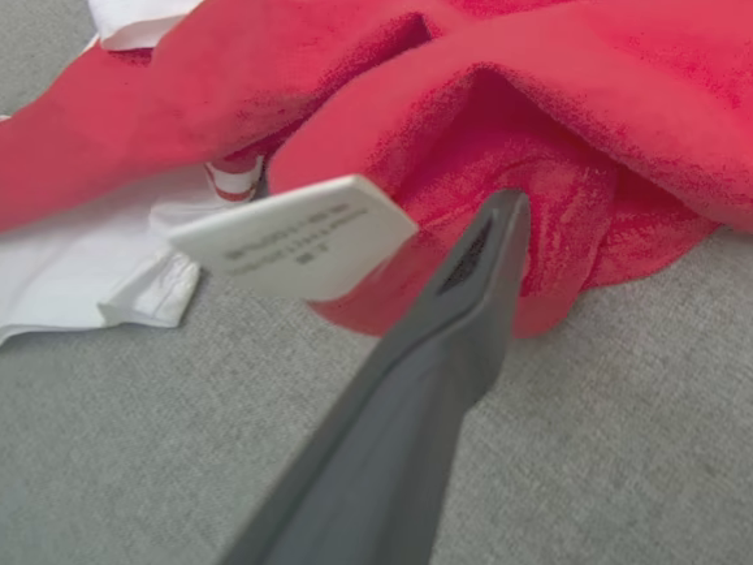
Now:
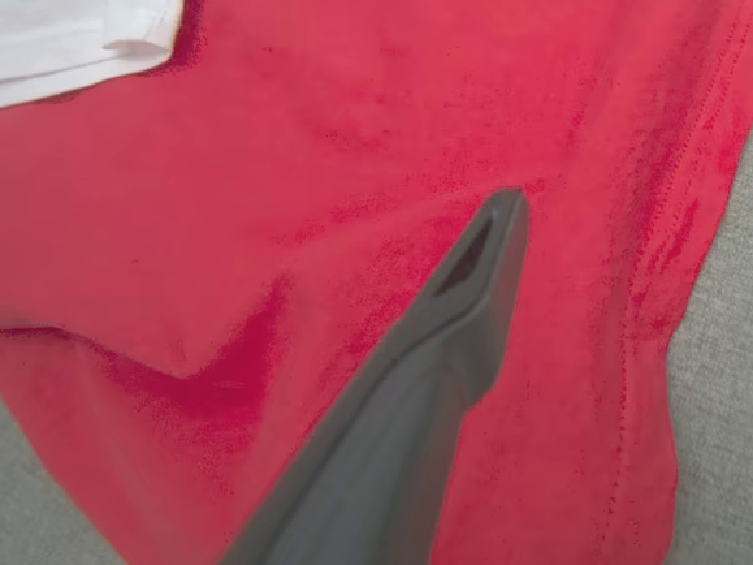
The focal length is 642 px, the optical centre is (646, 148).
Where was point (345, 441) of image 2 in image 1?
on the gripper
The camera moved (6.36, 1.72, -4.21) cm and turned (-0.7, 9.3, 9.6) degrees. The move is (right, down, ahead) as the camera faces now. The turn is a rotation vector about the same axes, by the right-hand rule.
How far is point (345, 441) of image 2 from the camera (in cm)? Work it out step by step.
In image 1: it moves with the camera, so can't triangulate
Depth ≈ 6.2 cm
